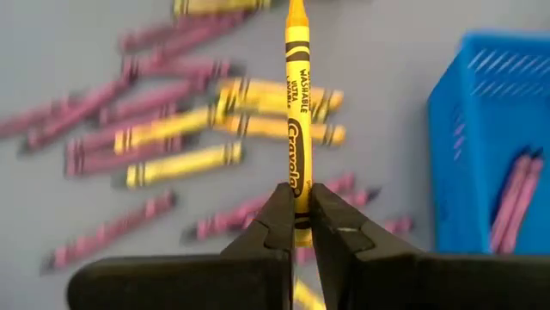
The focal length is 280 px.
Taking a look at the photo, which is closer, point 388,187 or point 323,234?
point 323,234

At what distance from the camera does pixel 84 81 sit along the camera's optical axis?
0.211 meters

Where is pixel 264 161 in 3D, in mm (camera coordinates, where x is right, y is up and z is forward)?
(-6, -5, 199)

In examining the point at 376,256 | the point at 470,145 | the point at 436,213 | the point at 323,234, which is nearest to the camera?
the point at 376,256

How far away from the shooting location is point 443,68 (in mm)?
221

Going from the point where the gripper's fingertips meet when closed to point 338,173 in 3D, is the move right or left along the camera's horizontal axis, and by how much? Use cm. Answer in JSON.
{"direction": "right", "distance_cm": 3.5}

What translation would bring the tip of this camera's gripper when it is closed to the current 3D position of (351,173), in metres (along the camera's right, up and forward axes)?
(0.045, 0.005, 0.089)

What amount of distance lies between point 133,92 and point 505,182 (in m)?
0.278

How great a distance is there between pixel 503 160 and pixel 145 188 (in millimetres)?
255

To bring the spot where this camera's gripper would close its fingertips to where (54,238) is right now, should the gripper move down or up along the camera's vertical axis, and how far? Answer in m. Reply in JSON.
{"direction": "down", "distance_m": 0.037}

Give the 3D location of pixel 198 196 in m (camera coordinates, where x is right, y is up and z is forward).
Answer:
(-0.051, -0.029, 0.192)

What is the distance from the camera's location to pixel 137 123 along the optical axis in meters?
0.199

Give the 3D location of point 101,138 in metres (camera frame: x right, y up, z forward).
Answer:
(-0.120, 0.011, 0.195)

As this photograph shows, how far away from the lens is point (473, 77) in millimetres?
188

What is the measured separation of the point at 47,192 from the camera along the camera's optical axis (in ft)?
0.627

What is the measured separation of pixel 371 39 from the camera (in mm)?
226

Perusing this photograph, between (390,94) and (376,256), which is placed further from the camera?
(390,94)

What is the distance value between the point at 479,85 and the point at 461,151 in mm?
71

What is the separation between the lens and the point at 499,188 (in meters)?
0.196

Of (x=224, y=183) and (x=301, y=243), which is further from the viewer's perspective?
(x=224, y=183)

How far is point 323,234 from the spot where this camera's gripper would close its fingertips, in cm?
2.6

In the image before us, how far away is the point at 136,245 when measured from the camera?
7.23 inches

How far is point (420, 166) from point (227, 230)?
0.143m

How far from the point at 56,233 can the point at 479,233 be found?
0.251 metres

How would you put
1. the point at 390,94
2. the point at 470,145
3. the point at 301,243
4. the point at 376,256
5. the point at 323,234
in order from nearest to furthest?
the point at 376,256, the point at 323,234, the point at 301,243, the point at 470,145, the point at 390,94

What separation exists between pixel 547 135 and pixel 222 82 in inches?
9.69

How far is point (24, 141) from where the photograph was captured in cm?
19.9
